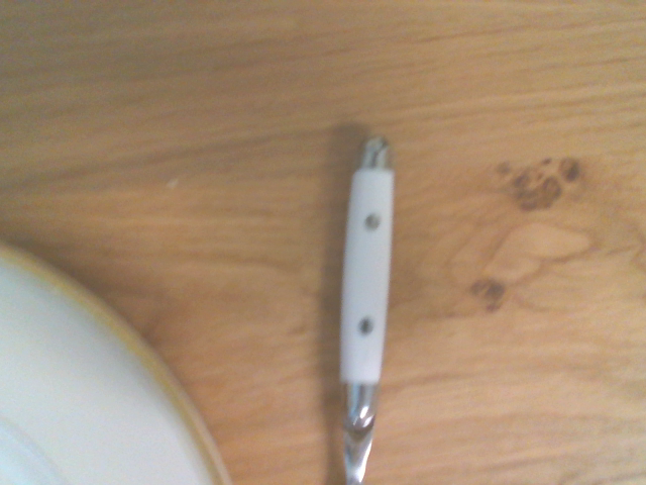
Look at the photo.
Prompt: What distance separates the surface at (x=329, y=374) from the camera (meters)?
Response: about 0.192 meters

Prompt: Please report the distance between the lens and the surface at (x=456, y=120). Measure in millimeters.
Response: about 195 millimeters

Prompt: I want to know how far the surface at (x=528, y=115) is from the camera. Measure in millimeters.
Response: about 195 millimeters

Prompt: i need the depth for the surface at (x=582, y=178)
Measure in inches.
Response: about 7.7 inches

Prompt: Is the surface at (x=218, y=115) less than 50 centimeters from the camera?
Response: yes

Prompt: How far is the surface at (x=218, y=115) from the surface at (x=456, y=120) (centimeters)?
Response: about 7.6 centimeters

